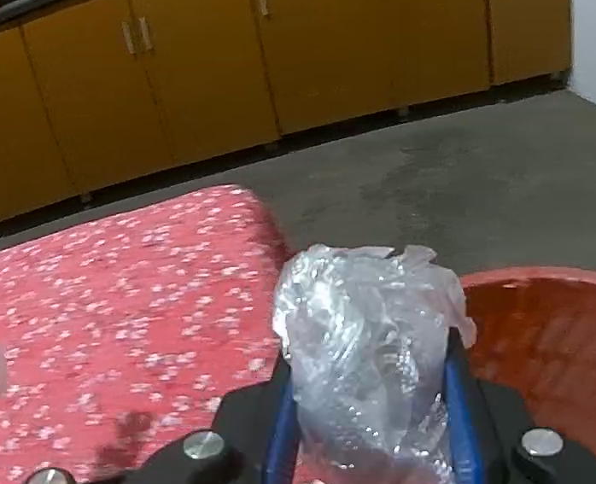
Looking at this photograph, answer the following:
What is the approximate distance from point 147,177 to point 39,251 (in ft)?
4.380

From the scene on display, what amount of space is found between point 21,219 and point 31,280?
153.8 centimetres

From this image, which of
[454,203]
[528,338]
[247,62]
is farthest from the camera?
[247,62]

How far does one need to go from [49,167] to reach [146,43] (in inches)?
21.52

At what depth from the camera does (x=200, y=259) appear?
1.523ft

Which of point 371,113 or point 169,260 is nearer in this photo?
point 169,260

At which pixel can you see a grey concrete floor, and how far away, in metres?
(547, 191), 1.294 metres

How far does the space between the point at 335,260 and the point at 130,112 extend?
5.467 feet

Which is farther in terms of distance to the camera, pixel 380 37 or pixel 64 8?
pixel 380 37

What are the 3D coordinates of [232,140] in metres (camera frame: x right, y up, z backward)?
(-0.224, 0.338, -1.738)

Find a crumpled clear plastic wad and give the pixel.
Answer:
(366, 345)

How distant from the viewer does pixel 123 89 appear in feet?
5.178

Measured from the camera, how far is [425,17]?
1.596 metres

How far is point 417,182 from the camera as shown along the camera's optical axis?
1473 mm

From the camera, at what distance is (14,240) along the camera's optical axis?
1.707m

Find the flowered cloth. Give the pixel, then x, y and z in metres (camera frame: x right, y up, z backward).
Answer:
[119, 328], at (-0.147, -0.070, -0.407)

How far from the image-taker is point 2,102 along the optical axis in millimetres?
1513

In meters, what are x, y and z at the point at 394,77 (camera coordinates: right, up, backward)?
(0.319, 0.561, -1.705)

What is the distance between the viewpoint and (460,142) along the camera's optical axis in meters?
1.615

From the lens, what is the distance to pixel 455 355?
0.103 m
